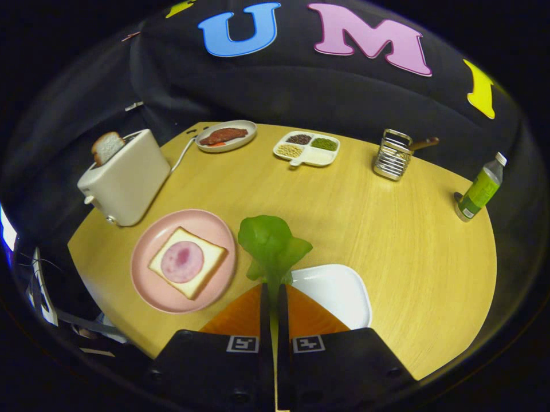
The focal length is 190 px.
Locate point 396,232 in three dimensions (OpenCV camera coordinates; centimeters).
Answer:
(21.5, 5.2, 27.9)

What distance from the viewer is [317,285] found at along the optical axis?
235mm

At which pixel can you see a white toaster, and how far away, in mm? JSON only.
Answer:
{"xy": [125, 181], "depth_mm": 286}

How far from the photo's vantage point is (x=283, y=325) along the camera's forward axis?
0.083 meters

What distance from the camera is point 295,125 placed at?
0.609 m

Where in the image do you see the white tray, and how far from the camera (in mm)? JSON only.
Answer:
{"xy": [341, 291], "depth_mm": 222}

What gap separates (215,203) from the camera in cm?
36.6

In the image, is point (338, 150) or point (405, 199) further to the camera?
point (338, 150)

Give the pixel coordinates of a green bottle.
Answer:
(480, 188)

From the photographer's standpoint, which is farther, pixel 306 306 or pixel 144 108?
pixel 144 108

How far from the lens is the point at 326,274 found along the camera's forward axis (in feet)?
0.800

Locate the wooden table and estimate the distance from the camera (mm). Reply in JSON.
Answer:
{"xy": [362, 218], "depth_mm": 311}

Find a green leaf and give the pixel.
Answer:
(271, 244)

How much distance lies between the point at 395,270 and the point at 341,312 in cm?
11.6

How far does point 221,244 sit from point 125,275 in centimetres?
23.0

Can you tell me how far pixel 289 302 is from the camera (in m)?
0.109

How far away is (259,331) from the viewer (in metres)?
0.076

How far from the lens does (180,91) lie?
613mm

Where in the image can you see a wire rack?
[392, 155]

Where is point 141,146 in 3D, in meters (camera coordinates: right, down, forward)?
(-0.292, -0.153, 0.317)

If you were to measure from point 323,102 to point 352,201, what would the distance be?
1.293 ft

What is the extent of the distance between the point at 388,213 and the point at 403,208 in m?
0.043

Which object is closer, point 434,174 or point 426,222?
point 426,222
